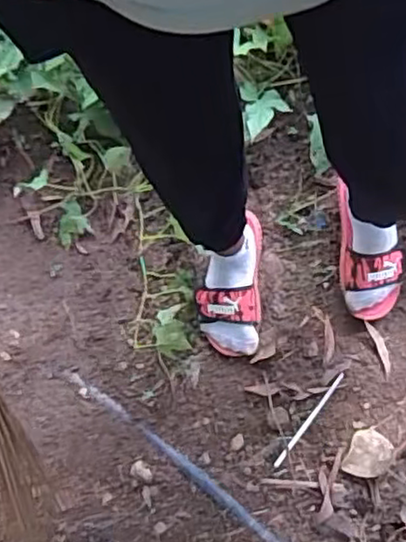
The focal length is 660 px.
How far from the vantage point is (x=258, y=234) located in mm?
1223

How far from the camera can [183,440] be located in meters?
1.16

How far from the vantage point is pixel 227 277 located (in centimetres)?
117.8

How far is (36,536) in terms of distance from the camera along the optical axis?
3.810 feet

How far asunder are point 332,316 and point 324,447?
0.772 feet

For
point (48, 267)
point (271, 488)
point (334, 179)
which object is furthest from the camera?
point (48, 267)

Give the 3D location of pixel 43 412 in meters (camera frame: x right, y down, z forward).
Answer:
(-0.295, 0.266, 1.253)

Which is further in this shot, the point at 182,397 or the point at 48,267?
the point at 48,267

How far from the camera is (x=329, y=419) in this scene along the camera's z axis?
1.11 m

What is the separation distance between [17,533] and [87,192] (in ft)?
2.10

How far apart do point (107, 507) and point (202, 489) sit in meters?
0.17

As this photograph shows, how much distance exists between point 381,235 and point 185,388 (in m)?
0.44

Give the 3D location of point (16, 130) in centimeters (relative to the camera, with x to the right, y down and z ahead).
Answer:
(-36.3, -26.8, 142.6)

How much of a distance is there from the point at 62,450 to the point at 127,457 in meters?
0.13

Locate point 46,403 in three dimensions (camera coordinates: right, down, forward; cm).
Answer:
(-29.0, 25.0, 125.8)

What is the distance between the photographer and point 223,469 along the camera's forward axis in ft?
3.70

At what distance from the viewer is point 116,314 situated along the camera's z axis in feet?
4.20

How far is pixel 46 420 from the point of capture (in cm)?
124.6

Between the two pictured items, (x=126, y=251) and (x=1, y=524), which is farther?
(x=126, y=251)

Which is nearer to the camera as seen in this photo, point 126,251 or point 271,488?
point 271,488

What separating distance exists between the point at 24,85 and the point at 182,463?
0.76 meters

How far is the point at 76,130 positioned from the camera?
1364 mm

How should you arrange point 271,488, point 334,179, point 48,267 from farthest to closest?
point 48,267
point 334,179
point 271,488
